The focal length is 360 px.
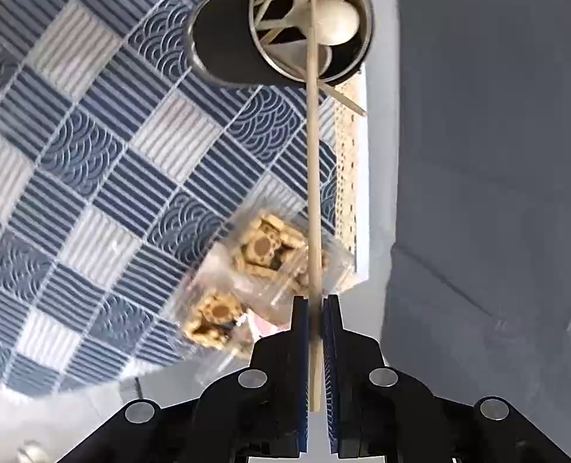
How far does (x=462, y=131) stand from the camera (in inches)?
14.71

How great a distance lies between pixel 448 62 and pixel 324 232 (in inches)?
10.76

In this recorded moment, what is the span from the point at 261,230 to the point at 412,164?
22.7 centimetres

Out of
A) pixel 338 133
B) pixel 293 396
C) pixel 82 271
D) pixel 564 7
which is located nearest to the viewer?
pixel 293 396

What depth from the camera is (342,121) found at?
44.1 centimetres

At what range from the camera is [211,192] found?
15.74 inches

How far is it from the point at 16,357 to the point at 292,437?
460 mm

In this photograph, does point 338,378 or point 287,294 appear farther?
point 287,294

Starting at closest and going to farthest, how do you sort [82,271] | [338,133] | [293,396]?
[293,396], [82,271], [338,133]

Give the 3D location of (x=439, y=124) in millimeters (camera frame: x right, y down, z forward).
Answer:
(188, -131, 404)

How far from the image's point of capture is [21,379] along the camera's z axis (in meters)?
0.36

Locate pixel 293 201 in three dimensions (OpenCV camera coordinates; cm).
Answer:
(1.0, -3.7, 44.9)

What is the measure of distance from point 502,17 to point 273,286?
405mm

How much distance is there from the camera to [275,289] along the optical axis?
444mm

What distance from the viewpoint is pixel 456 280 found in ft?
1.45

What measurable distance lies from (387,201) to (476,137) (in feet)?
0.62

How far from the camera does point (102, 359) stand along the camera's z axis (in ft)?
1.34

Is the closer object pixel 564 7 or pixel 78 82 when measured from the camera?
pixel 564 7

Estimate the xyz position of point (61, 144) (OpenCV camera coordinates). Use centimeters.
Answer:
(-22.5, -8.4, 30.4)

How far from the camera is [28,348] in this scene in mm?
355

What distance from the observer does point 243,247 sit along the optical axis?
1.341 ft

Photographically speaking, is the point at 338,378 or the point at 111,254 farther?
the point at 111,254

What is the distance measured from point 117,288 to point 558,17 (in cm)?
54.2
